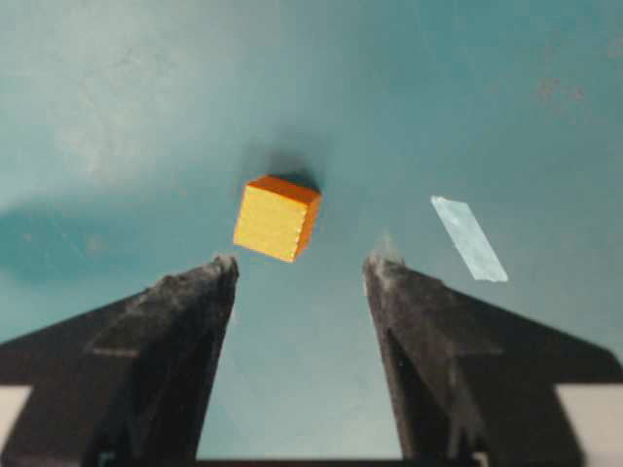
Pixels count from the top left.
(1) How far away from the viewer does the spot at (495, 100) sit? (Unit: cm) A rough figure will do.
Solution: 23 cm
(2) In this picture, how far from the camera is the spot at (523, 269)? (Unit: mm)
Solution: 249 mm
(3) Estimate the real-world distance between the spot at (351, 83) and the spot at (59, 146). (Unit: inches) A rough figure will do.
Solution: 5 in
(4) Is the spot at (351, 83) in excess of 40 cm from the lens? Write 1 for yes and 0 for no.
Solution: 0
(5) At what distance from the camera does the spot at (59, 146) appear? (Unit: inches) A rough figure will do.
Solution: 11 in
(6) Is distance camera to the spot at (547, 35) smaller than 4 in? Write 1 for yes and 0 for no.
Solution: 0
